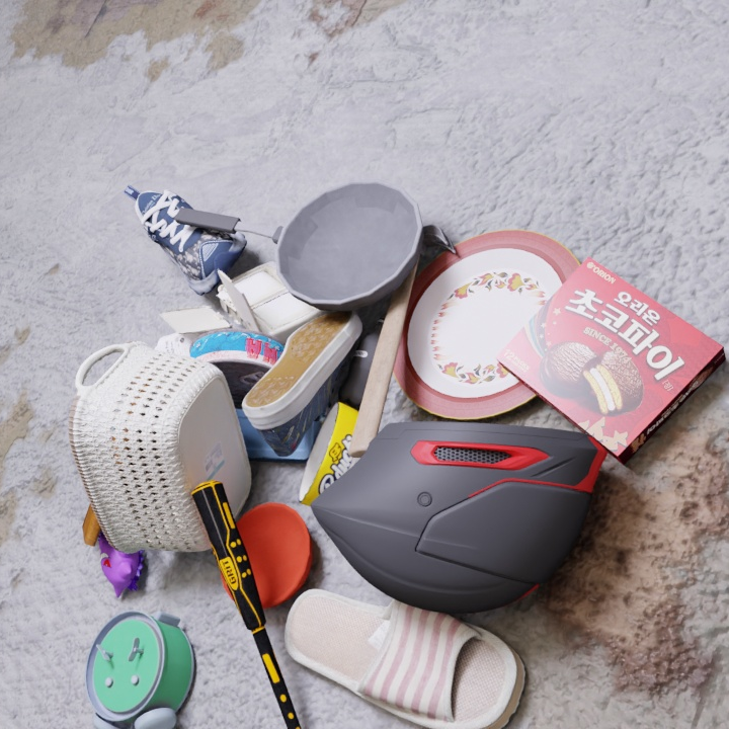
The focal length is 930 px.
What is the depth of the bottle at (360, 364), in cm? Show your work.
Edges: (379, 320), (352, 406)
Physical span ≈ 10.6 cm
Span in the image = √((379 − 352)² + (406 − 320)²) = 90 px
Distance = focal length × physical span ÷ span in the image = 930 × 10.6 ÷ 90 = 109.5 cm
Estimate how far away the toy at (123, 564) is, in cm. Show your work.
Edges: (100, 532), (121, 597)
Physical span ≈ 8.7 cm
Span in the image = √((121 − 100)² + (597 − 532)²) = 68 px
Distance = focal length × physical span ÷ span in the image = 930 × 8.7 ÷ 68 = 119.0 cm
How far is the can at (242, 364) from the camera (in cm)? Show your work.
Edges: (282, 344), (234, 403)
Physical span ≈ 9.4 cm
Span in the image = √((282 − 234)² + (403 − 344)²) = 76 px
Distance = focal length × physical span ÷ span in the image = 930 × 9.4 ÷ 76 = 115.0 cm
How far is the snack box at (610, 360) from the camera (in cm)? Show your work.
Edges: (546, 302), (676, 407)
Physical span ≈ 15.9 cm
Span in the image = √((676 − 546)² + (407 − 302)²) = 167 px
Distance = focal length × physical span ÷ span in the image = 930 × 15.9 ÷ 167 = 88.5 cm
